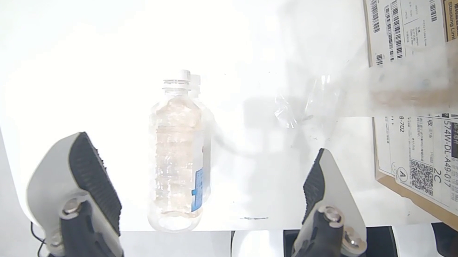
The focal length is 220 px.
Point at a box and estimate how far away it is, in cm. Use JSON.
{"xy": [444, 147], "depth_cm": 16.6}
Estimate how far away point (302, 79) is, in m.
0.261
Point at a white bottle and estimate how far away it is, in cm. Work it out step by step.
Location: (176, 119)
Edges: (175, 231), (177, 72)
Size in pixels = sqrt((177 - 175)^2 + (231 - 72)^2) = 159 px
Physical size ≈ 17.6 cm
Distance from the camera = focal length * physical size / size in pixels = 220 * 17.6 / 159 = 24.4 cm
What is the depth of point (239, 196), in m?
0.298
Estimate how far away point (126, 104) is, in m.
0.292
